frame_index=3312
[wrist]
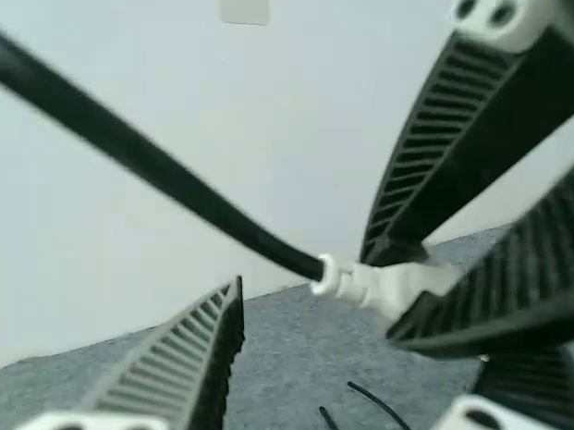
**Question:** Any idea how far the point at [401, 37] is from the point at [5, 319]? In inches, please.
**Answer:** It comes to 22.0 inches.

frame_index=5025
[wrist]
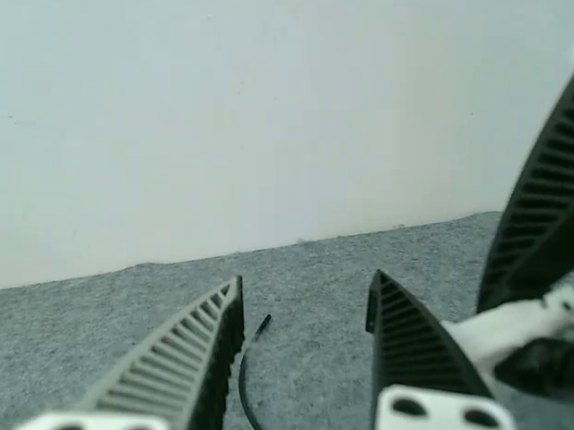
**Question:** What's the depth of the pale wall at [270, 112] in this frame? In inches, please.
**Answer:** Roughly 17.0 inches from the viewpoint.

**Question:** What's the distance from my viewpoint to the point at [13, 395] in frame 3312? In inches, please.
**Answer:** I'd say 16.9 inches.

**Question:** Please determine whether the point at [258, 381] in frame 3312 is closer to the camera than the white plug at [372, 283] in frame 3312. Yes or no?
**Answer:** No

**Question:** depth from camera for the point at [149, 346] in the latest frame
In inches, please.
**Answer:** Its depth is about 3.7 inches.

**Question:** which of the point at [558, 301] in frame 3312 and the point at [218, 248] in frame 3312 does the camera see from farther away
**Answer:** the point at [218, 248] in frame 3312

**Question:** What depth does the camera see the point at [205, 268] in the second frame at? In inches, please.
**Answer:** That's 18.1 inches.

